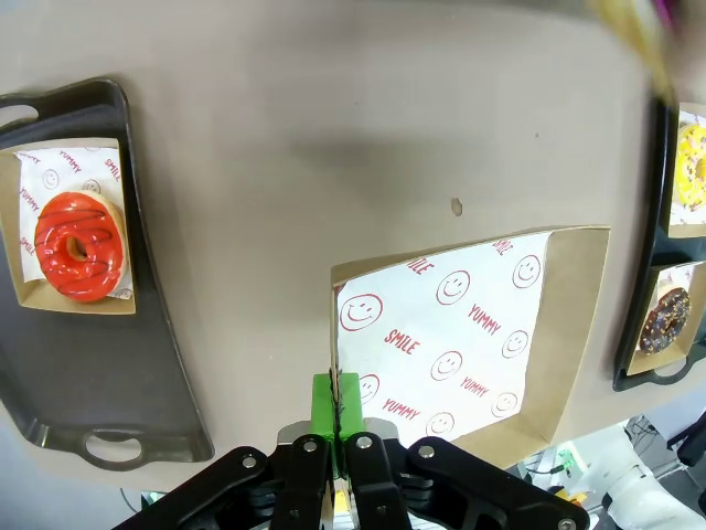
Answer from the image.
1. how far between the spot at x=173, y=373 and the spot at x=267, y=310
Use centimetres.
12.2 centimetres
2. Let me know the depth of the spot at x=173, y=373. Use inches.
14.4 inches
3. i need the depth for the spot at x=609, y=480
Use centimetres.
58.3 centimetres
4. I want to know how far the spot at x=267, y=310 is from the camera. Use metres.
0.354 metres
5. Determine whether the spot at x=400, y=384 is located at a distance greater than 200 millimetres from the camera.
No
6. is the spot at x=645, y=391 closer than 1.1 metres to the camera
Yes
